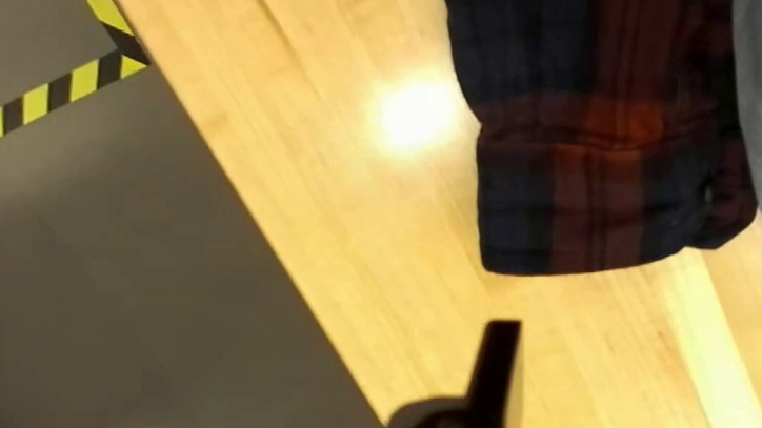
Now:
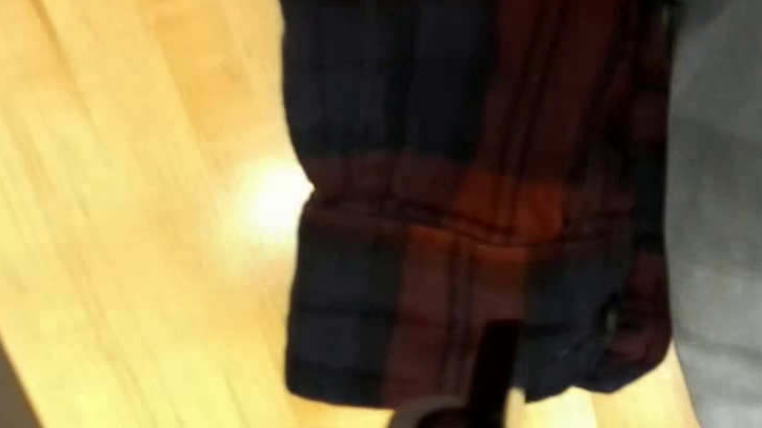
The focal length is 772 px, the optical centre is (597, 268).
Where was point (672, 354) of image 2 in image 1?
[759, 214]
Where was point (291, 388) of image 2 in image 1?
[487, 268]
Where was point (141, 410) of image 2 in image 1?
[382, 298]
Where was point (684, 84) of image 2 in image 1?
[741, 15]
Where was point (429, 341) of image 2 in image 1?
[580, 225]
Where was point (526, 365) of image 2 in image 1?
[651, 235]
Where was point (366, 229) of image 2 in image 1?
[525, 151]
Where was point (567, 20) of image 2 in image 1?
out of view
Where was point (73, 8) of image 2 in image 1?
[296, 18]
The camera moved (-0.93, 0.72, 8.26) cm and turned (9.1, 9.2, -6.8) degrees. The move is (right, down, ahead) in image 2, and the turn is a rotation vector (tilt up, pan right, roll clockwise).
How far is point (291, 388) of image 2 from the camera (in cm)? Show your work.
Match in image 1: (487, 268)
Lens distortion: small
With the camera's turn undone = (487, 268) rotated by (-9.1, -9.2, 6.8) degrees = (348, 373)
Disparity in x = 348 - 291 = 57 px
Pixels from centre = 348 - 597 = -249 px
Depth = (focal length * move right - pixels from centre * move ahead) / disparity = (772 * (-0.93) - (-249) * 8.26) / 57 = (-717.96 - (-2056.74)) / 57 = 1338.78 / 57 = 23.5 cm
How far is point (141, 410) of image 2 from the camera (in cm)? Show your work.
Match in image 1: (382, 298)
Lens distortion: small
With the camera's turn undone = (382, 298) rotated by (-9.1, -9.2, 6.8) degrees = (226, 393)
Disparity in x = 226 - 141 = 85 px
Pixels from centre = 226 - 597 = -371 px
Depth = (focal length * move right - pixels from centre * move ahead) / disparity = (772 * (-0.93) - (-371) * 8.26) / 85 = (-717.96 - (-3064.46)) / 85 = 2346.5 / 85 = 27.6 cm
